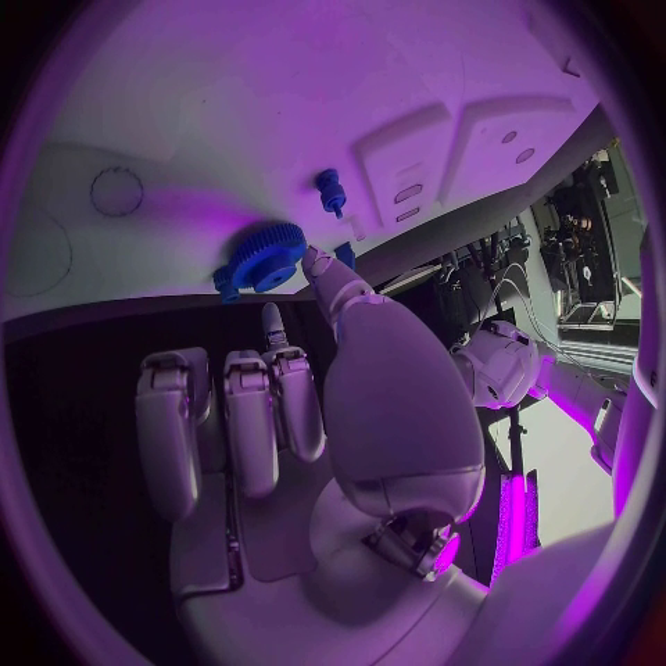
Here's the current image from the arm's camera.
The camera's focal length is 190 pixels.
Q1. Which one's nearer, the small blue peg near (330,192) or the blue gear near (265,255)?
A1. the small blue peg

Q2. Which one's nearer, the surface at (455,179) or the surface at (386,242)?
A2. the surface at (455,179)

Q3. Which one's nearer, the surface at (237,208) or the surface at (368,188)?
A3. the surface at (237,208)

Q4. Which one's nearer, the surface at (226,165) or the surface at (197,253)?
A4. the surface at (226,165)

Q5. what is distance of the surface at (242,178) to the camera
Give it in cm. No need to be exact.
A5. 7 cm

